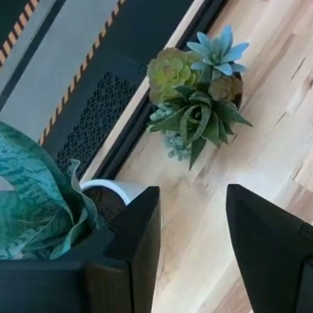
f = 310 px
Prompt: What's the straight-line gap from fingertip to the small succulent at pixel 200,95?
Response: That's about 18.6 cm.

